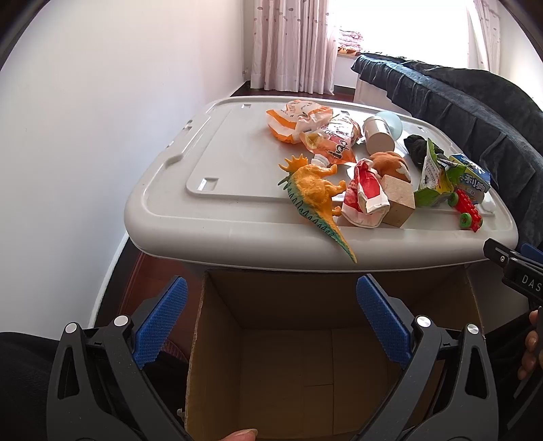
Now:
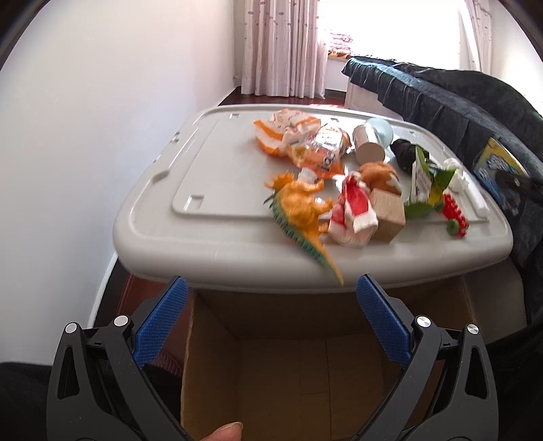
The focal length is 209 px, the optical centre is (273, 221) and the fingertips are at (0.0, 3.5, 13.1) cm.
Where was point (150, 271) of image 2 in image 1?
[161, 250]
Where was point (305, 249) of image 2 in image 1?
[320, 227]
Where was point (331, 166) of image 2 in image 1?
[343, 153]
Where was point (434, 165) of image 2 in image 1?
[446, 161]
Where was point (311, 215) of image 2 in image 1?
[326, 195]
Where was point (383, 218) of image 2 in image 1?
[394, 201]
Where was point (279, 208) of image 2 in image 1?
[294, 188]
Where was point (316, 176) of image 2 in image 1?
[328, 162]
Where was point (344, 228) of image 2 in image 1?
[356, 210]
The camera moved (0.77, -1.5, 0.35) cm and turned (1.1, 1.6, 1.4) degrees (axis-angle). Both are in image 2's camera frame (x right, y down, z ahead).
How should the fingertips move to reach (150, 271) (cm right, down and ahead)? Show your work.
In image 1: (161, 250)
Lens distortion: too large to triangulate
Estimated depth ≈ 17.4 cm
Right of the camera ≈ -12.1 cm
Down from the camera ≈ 4.9 cm
Offset = (right, down, depth) - fingertips = (-12.1, 4.9, 17.4) - (0.0, 3.5, 13.1) = (-12.1, 1.4, 4.3) cm
Is that point where the fingertips would close? no
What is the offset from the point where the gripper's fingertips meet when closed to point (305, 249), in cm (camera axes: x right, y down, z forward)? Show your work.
In image 1: (320, 227)
Lens distortion: small
Corrected for the turn = (320, 227) rotated by (-1.1, -1.6, -1.4) degrees = (314, 230)
Disparity in y = 230 - 249 = -19 px
Pixels from centre = 230 - 221 = 9 px
Depth = (focal length × move down - pixels from centre × move ahead) / disparity = (209 × (-1.5) - 9 × 0.35) / (-19) = (-313.5 - 3.15) / (-19) = -316.65 / (-19) = 16.7 cm
Right of the camera = (x - centre x) × depth / focal length = (305 - 273) × 16.7 / 209 = 2.6 cm
Down from the camera = (y - centre y) × depth / focal length = (249 - 221) × 16.7 / 209 = 2.2 cm
Offset = (right, down, depth) - fingertips = (2.6, 2.2, 16.7) - (0.0, 3.5, 13.1) = (2.6, -1.3, 3.6) cm
Is that point where the fingertips would close? no
